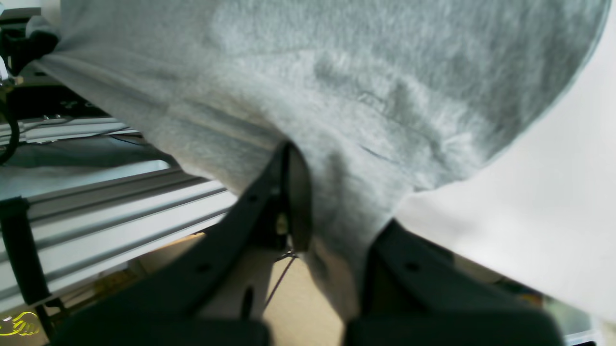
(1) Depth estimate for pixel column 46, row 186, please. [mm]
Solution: ~633 mm
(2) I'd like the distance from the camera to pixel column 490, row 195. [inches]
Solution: ~5.6 in
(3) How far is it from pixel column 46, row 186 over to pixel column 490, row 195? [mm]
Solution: ~885 mm
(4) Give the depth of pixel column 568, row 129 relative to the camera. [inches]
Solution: ~4.7 in
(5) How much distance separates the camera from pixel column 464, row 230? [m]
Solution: ~0.151 m
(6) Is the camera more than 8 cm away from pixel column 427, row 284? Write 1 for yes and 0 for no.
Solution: 0
